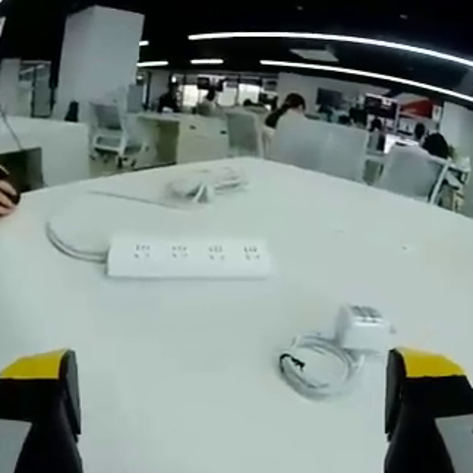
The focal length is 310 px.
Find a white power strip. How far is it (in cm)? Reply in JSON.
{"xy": [195, 259], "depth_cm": 36.4}
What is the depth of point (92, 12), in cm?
368.1
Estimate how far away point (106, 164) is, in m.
3.14
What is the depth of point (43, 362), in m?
0.08
